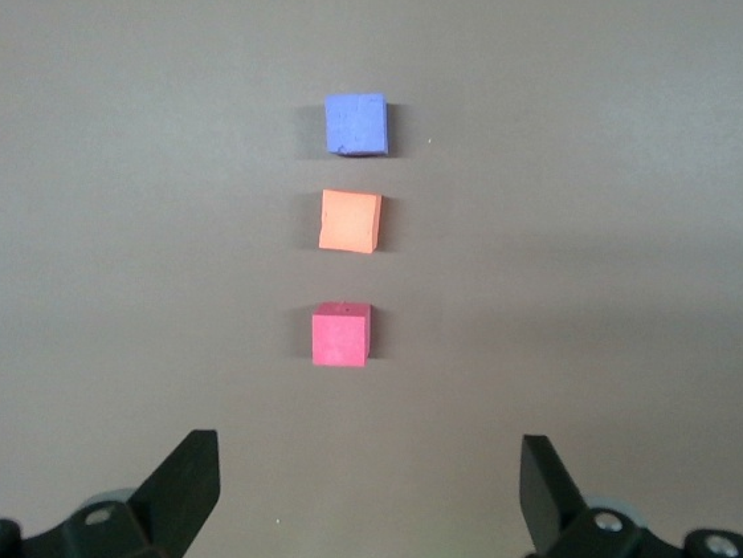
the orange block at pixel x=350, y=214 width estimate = 6.0 cm
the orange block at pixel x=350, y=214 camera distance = 55.3 cm
